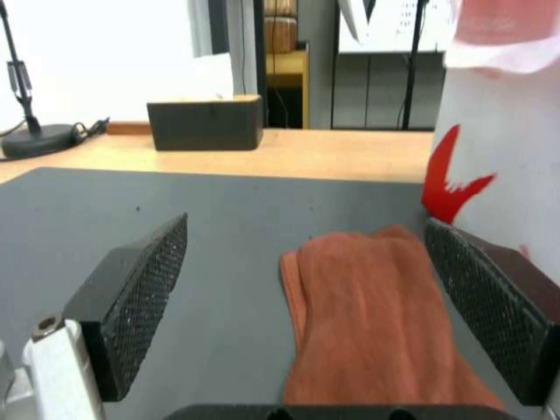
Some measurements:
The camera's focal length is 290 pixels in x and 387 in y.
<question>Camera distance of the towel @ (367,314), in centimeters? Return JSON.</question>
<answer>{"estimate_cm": 21}</answer>
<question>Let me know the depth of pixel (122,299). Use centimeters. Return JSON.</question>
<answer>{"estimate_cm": 7}</answer>
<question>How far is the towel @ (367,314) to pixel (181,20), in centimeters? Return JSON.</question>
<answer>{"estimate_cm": 92}</answer>
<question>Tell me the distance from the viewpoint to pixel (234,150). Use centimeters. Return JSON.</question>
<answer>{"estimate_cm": 61}</answer>
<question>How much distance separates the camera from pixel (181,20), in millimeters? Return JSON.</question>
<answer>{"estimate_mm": 888}</answer>
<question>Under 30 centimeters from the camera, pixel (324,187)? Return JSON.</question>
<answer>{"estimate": false}</answer>
